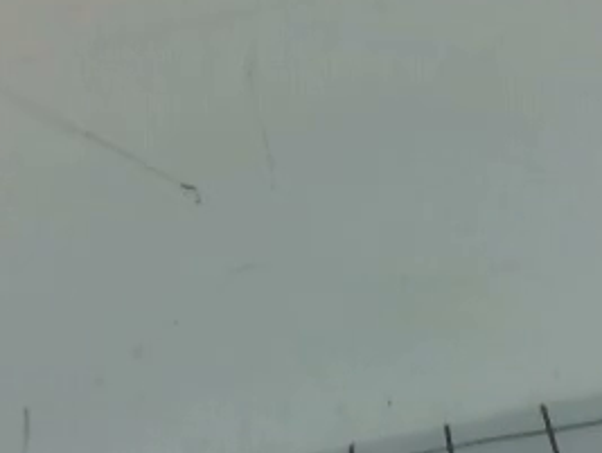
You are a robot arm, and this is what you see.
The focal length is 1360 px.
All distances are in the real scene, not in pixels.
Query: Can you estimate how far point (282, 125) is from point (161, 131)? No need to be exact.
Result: 6 centimetres
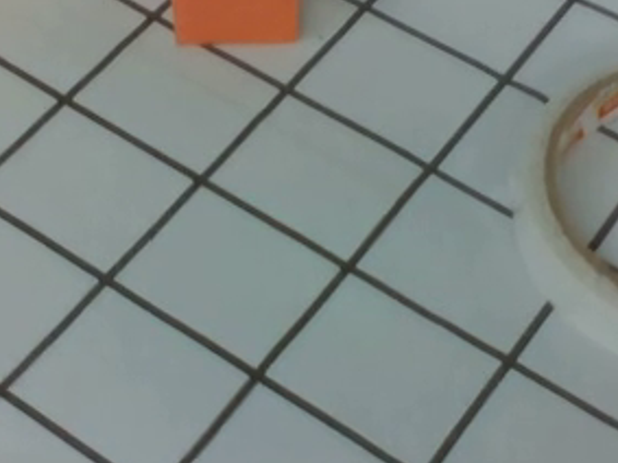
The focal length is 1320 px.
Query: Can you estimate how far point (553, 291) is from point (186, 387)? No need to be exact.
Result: 10 centimetres
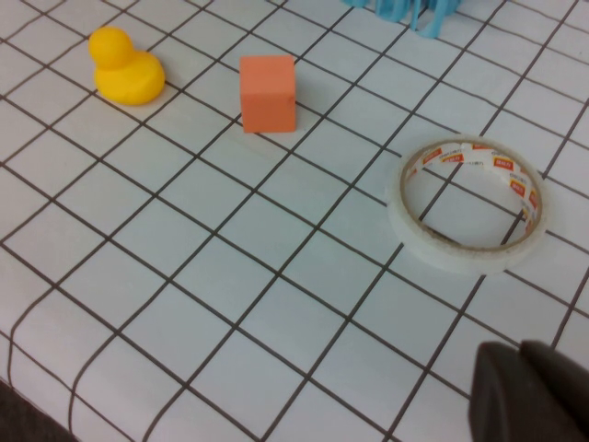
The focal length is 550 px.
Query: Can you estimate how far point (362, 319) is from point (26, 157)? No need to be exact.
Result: 25 centimetres
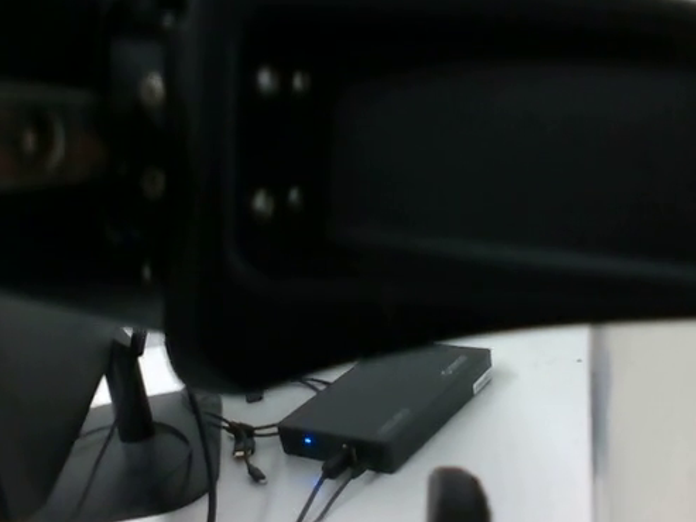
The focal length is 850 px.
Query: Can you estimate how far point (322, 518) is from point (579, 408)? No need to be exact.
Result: 23 centimetres
